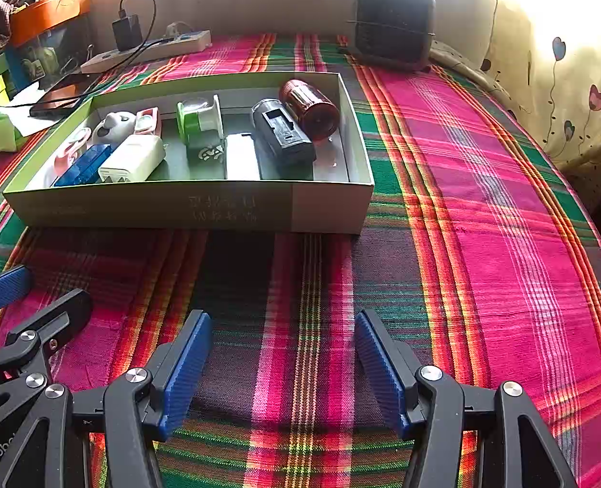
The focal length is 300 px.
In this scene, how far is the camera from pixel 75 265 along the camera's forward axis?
0.137m

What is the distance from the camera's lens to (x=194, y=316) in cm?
10.5

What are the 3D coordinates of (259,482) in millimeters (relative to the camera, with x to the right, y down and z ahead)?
(-13, 89, 83)

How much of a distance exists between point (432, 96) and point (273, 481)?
0.376 m

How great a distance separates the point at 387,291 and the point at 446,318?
3.3cm

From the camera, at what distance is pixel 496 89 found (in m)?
0.366

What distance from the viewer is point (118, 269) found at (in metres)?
0.138

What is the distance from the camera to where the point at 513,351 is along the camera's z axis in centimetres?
11.5

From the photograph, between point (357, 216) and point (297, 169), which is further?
point (297, 169)

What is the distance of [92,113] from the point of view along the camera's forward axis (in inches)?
8.55

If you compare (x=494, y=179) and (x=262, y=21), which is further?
(x=262, y=21)

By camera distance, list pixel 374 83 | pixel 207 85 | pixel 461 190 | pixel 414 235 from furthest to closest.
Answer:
pixel 374 83, pixel 207 85, pixel 461 190, pixel 414 235

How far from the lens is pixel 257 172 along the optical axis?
0.169 m

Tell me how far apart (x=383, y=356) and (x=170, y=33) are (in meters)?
0.568

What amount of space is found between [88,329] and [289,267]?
4.25 inches

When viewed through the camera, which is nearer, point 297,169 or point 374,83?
point 297,169

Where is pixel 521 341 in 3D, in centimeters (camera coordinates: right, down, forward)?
(11.8, 5.1, 11.7)

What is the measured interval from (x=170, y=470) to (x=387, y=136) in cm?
25.7

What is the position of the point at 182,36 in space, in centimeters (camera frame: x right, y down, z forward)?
(-19.7, -36.0, 38.8)

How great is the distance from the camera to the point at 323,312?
0.425 ft

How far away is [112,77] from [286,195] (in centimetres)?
44.6

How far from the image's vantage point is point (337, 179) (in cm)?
18.2

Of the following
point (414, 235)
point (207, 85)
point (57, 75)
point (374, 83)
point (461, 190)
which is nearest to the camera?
point (414, 235)
